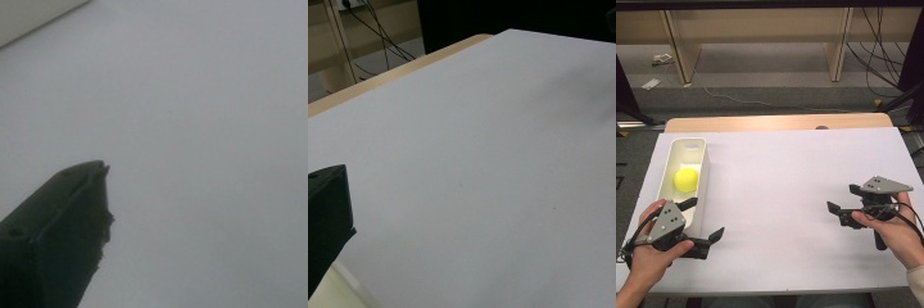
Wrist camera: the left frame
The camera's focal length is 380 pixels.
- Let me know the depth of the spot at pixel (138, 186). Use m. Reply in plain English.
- The spot at pixel (138, 186) has a depth from the camera of 0.244 m.
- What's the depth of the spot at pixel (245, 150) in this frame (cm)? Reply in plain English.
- The spot at pixel (245, 150) appears at a camera distance of 24.8 cm.
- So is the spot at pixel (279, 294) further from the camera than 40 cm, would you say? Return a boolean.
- false
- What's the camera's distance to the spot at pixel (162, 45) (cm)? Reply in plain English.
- The spot at pixel (162, 45) sits 35.5 cm from the camera.
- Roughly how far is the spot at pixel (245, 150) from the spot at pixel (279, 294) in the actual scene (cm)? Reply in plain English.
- As the crow flies, the spot at pixel (245, 150) to the spot at pixel (279, 294) is 10.0 cm.
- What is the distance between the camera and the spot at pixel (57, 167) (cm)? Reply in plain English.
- The estimated depth of the spot at pixel (57, 167) from the camera is 26.9 cm.
